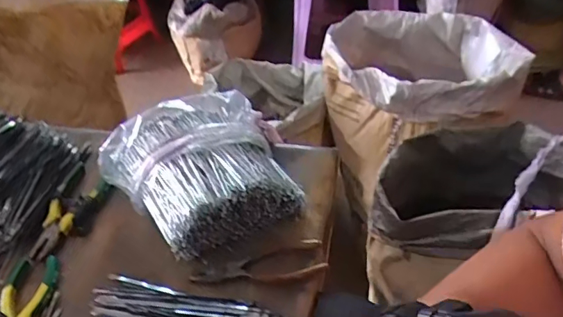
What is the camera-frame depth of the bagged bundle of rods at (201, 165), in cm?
62.3
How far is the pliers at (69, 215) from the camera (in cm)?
64.4
